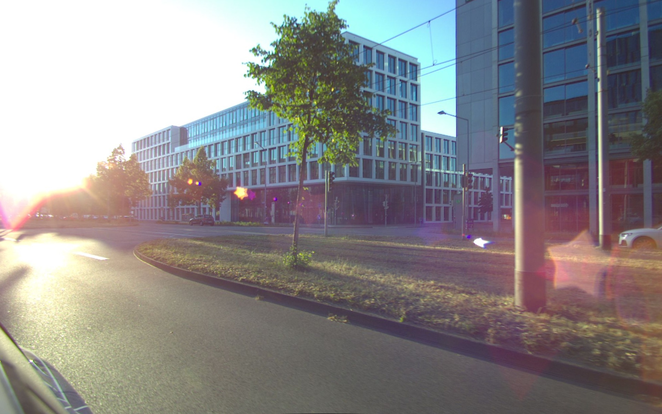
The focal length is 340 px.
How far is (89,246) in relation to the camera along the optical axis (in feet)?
49.8

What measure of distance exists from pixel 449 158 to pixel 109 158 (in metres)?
60.7

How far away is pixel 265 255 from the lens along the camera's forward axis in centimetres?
976

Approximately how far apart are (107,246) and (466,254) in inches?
573

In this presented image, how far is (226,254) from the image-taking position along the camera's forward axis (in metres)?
9.96

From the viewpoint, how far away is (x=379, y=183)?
178 feet

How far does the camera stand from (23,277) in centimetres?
814

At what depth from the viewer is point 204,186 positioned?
172 ft

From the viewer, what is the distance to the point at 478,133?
38.8 metres

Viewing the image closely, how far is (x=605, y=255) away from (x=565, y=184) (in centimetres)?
2805

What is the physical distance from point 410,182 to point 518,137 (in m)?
55.1

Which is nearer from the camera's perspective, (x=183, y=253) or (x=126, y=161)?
(x=183, y=253)

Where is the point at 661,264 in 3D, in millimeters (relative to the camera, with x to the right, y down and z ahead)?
(8415, 1433, 8633)

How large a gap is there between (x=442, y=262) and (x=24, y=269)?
11061 millimetres

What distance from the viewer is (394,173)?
56.7 m

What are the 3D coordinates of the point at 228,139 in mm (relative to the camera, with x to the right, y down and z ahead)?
(-20161, -13313, 71463)

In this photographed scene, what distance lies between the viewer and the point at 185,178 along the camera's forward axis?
2069 inches

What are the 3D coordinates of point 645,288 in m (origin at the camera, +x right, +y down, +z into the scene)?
(5.57, 1.40, 5.99)

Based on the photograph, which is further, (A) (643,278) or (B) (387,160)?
(B) (387,160)

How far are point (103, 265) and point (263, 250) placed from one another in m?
4.70

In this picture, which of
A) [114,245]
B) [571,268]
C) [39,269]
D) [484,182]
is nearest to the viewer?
[571,268]

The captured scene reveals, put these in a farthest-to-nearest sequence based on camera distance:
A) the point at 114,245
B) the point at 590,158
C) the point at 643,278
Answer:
the point at 590,158 → the point at 114,245 → the point at 643,278

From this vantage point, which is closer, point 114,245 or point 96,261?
point 96,261
